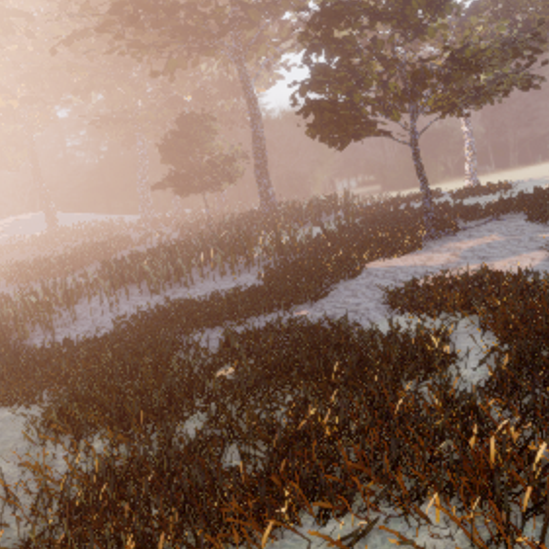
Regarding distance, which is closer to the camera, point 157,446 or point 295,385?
point 157,446

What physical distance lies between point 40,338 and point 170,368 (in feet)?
24.1

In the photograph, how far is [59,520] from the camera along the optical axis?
644 cm

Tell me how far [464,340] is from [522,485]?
14.7 feet

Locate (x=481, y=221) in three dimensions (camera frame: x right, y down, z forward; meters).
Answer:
(6.37, -1.79, 20.41)

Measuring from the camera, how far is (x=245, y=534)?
217 inches

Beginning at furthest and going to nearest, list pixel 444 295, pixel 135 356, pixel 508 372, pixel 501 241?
pixel 501 241 → pixel 444 295 → pixel 135 356 → pixel 508 372

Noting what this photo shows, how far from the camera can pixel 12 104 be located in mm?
52411

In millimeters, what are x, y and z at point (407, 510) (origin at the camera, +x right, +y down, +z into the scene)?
(1051, 1907, 5589)

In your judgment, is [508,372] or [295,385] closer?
[508,372]

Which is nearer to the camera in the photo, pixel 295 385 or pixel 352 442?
pixel 352 442

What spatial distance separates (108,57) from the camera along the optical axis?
47.7 m

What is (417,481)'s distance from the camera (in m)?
6.01

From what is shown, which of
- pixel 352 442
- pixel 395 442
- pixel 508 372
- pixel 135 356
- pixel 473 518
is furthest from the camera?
pixel 135 356

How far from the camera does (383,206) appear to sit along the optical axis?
97.5 ft

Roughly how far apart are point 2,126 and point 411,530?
66.3 m

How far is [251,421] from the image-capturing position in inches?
301

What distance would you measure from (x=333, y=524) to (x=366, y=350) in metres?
3.94

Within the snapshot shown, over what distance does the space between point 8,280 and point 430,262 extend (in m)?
26.6

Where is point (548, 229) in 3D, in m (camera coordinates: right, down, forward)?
(6.86, -1.27, 16.81)

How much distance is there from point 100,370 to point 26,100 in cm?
4656

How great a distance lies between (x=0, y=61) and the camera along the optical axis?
44.7m

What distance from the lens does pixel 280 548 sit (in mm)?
5545
